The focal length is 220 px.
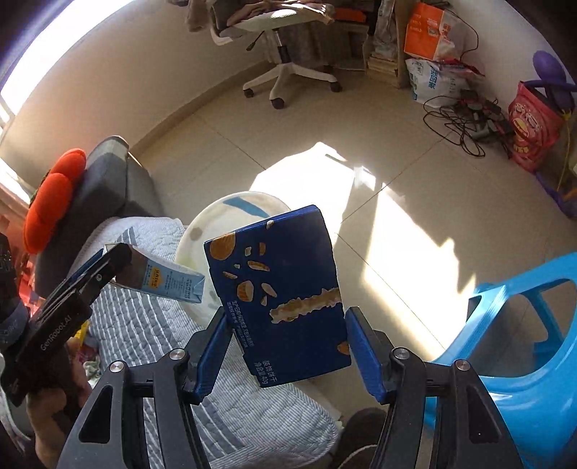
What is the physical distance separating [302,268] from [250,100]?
1478 mm

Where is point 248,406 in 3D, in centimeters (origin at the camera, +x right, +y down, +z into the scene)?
(-5.7, 21.2, 25.0)

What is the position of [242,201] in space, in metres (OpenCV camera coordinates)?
(-0.075, -0.081, 0.344)

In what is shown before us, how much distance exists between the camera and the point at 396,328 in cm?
50.1

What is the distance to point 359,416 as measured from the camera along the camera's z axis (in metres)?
0.414

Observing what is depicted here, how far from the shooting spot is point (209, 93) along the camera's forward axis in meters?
1.292

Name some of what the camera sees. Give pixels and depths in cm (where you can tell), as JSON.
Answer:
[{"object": "box", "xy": [285, 292], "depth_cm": 10.8}, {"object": "blue stool", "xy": [523, 325]}]

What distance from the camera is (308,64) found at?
1.106 meters

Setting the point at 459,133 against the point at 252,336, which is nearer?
the point at 252,336

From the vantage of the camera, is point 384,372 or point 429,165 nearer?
point 384,372

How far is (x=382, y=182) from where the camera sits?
0.688 m

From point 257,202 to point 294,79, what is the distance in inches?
53.84

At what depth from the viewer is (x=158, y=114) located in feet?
3.889

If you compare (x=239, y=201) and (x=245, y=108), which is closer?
(x=239, y=201)

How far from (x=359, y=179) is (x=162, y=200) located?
0.896 metres

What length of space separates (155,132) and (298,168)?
128.5 cm

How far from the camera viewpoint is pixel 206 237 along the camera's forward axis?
36.5 centimetres

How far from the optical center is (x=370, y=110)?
87.1 cm
